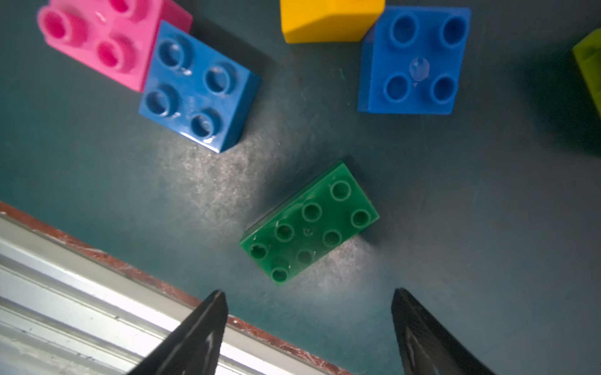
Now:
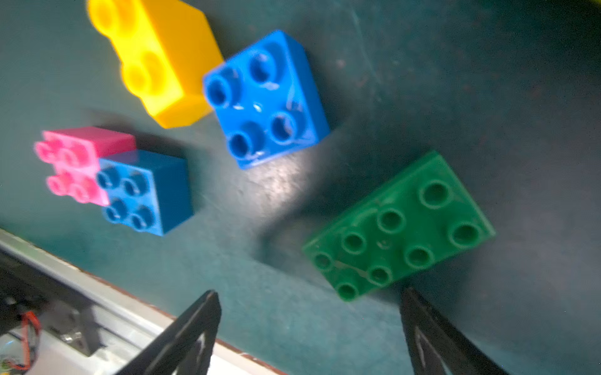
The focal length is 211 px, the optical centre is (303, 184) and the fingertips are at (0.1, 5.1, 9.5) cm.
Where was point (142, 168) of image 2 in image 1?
[235, 62]
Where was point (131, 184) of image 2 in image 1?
[222, 75]
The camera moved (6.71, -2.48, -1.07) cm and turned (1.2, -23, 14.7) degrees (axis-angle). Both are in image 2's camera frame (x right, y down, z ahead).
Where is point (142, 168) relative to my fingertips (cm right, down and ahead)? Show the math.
In image 1: (235, 62)
Lens distortion: small
Corrected for the turn = (235, 62) rotated by (-1.2, 23, -14.7) degrees = (296, 85)
Shift in x = 296 − 142 = 154 px
Pixels from centre = 296 − 303 = -7 px
Depth = (focal length × move right − pixels from centre × move ahead) ÷ shift = (211 × 6.71 − (-7) × (-1.07)) ÷ 154 = (1415.81 − 7.49) ÷ 154 = 1408.32 ÷ 154 = 9.1 cm
Right of the camera = (x − centre x) × depth ÷ focal length = (142 − 303) × 9.1 ÷ 211 = -6.9 cm
Down from the camera = (y − centre y) × depth ÷ focal length = (168 − 184) × 9.1 ÷ 211 = -0.7 cm
From the fingertips = (right, down, depth) − fingertips = (-6.9, -0.7, 9.1) − (0.1, 5.1, 9.5) = (-7.0, -5.8, -0.4) cm
Is that point where the fingertips would close? no
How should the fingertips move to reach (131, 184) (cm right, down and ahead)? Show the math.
In image 1: (222, 75)
Lens distortion: small
Corrected for the turn = (222, 75) rotated by (-1.2, 23, -14.7) degrees = (288, 101)
Shift in x = 288 − 131 = 157 px
Pixels from centre = 288 − 303 = -15 px
Depth = (focal length × move right − pixels from centre × move ahead) ÷ shift = (211 × 6.71 − (-15) × (-1.07)) ÷ 157 = (1415.81 − 16.05) ÷ 157 = 1399.76 ÷ 157 = 8.9 cm
Right of the camera = (x − centre x) × depth ÷ focal length = (131 − 303) × 8.9 ÷ 211 = -7.3 cm
Down from the camera = (y − centre y) × depth ÷ focal length = (184 − 184) × 8.9 ÷ 211 = 0.0 cm
From the fingertips = (right, down, depth) − fingertips = (-7.3, 0.0, 8.9) − (0.1, 5.1, 9.5) = (-7.4, -5.1, -0.6) cm
Is that point where the fingertips would close? no
